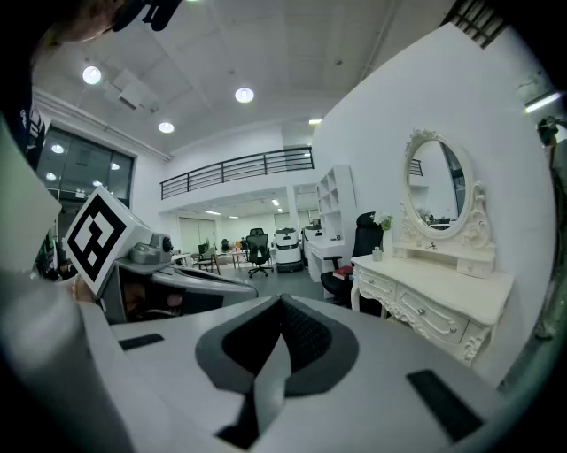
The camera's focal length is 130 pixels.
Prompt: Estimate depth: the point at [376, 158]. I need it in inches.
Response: approx. 43.4 inches

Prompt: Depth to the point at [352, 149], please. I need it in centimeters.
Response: approx. 154.2 centimeters

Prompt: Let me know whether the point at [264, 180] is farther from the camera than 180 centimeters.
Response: yes

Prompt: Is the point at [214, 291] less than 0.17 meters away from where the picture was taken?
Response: yes

